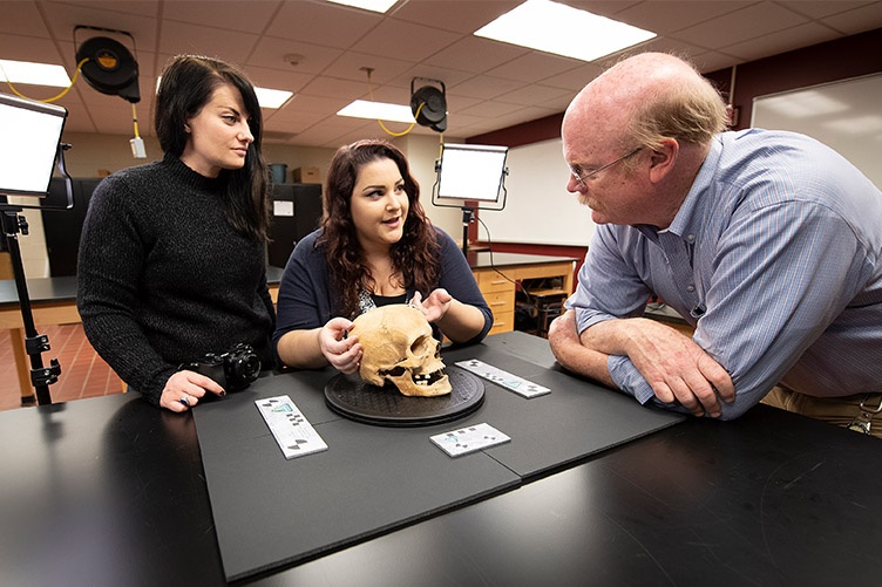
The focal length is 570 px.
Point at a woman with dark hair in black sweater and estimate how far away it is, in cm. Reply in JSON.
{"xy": [183, 241], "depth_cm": 108.9}
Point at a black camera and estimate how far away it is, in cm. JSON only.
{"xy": [230, 367], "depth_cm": 97.7}
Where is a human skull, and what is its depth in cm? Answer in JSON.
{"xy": [400, 350], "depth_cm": 95.7}
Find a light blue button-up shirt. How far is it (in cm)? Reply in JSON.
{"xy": [757, 270], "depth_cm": 83.0}
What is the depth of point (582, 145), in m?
0.952
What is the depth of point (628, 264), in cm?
115.7
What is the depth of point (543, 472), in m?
0.732
